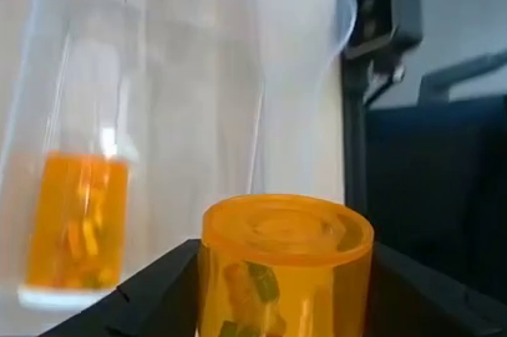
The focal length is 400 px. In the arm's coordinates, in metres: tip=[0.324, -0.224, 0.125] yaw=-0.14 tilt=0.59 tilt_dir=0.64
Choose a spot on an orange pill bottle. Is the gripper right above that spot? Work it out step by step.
Orange pill bottle: pixel (280, 291)
Going straight down, the gripper lands at: (160, 227)
Gap right in the image ≈ -0.017 m, ignoring height (the point only appears right of the landing spot because of the viewpoint)
Gap up in the image ≈ -0.003 m
Image right, in the arm's axes = (cos(yaw), sin(yaw)) = (cos(-0.14), sin(-0.14)) = (0.990, -0.140)
Image up, in the arm's axes = (-sin(yaw), cos(yaw)) = (0.140, 0.990)
Move = gap right × image right + gap up × image up = -0.017 × (0.990, -0.140) + (-0.003) × (0.140, 0.990) = (-0.017, -0.001) m
Goal = tip + move = (0.324, -0.224) + (-0.017, -0.001) = (0.307, -0.225) m
Length of the move = √((-0.017)² + (-0.001)²) = 0.017 m
Lined up (within 0.02 m)? 0.017 < 0.02, so yes
